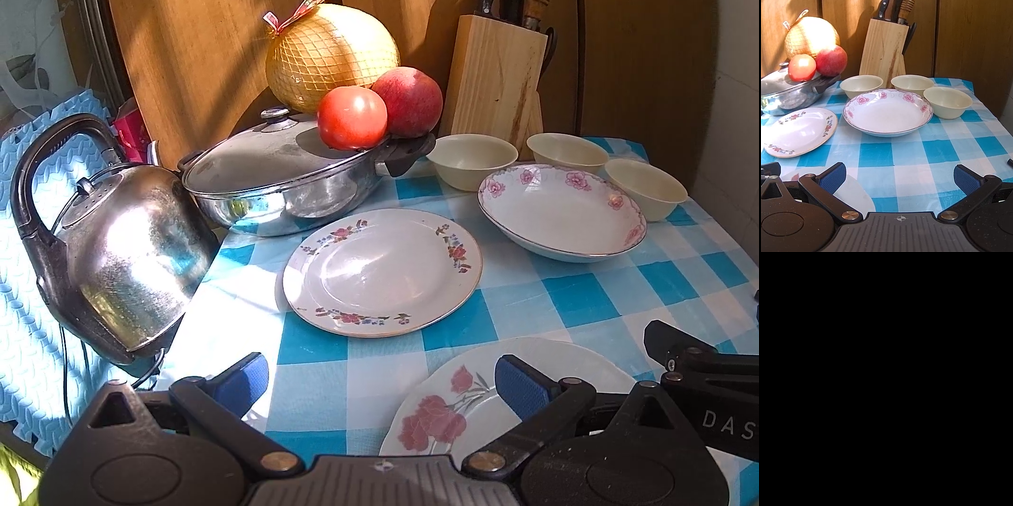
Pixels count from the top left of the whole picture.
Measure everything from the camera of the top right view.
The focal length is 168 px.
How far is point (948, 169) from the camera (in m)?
0.25
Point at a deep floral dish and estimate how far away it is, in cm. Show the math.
Position in the image: (888, 114)
Endpoints: (843, 111), (932, 114)
Apparent span = √((932 - 843)² + (114 - 111)²) = 89 px
Physical span ≈ 17.7 cm
Distance from the camera = focal length · physical span / apparent span = 168 · 17.7 / 89 = 33.4 cm
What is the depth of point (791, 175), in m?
0.20
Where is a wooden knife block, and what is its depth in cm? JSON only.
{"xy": [885, 52], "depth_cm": 43.9}
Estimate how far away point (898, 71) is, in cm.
47.7
